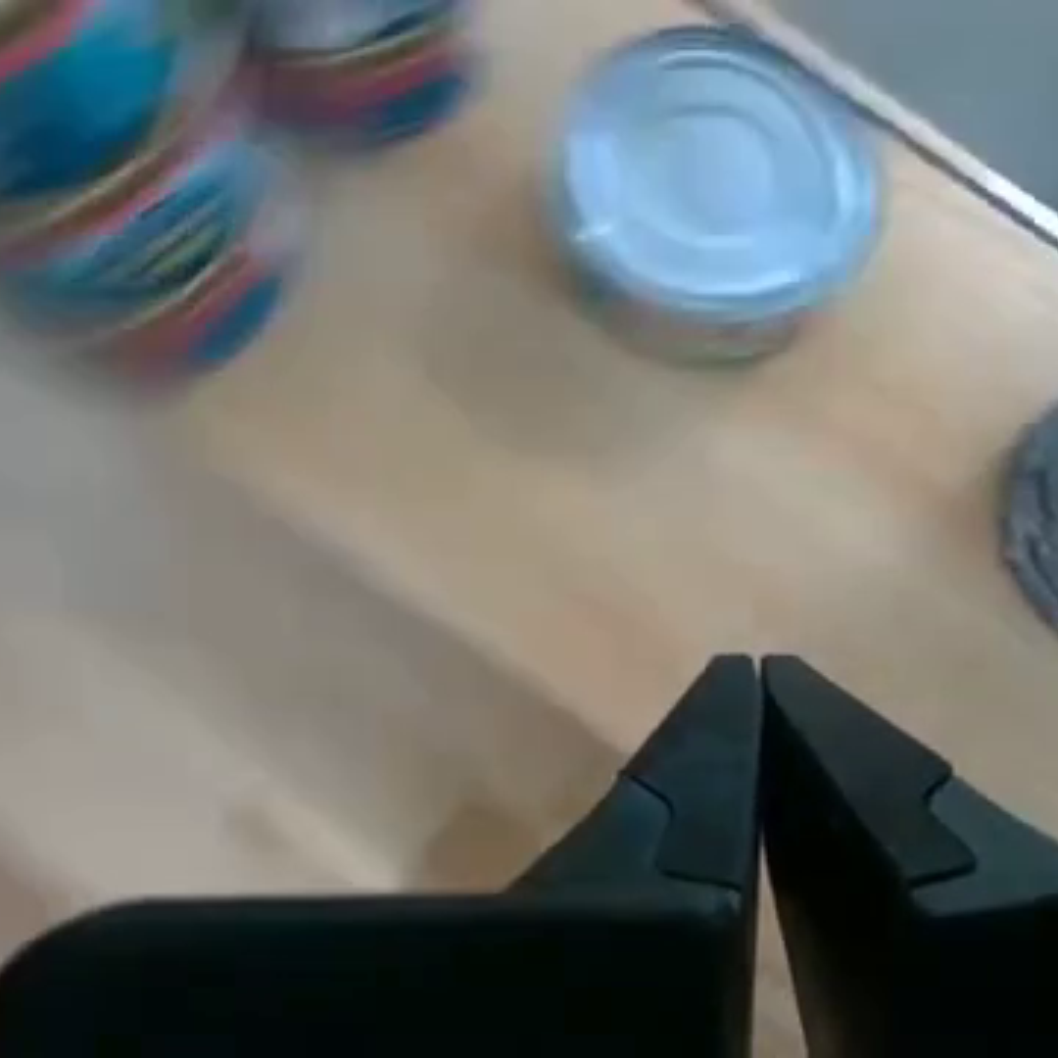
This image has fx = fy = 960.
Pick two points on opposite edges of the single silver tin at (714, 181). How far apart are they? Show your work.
Real span ≈ 9.1 cm
Endpoints: (604, 319), (801, 74)
Span in pixels = √((801 - 604)² + (319 - 74)²) = 314 px
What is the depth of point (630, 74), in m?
0.26
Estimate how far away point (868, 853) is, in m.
0.06
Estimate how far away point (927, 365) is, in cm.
27.6
